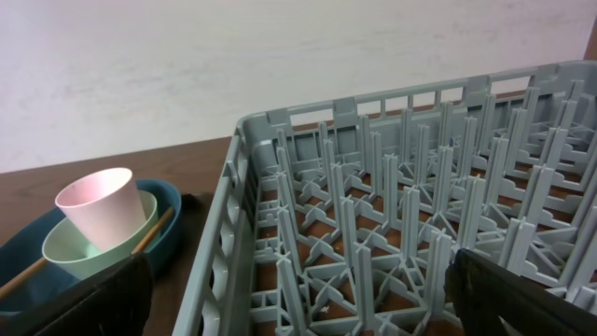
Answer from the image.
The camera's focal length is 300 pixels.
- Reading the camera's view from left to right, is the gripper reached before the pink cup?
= no
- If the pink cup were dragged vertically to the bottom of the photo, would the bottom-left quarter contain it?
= yes
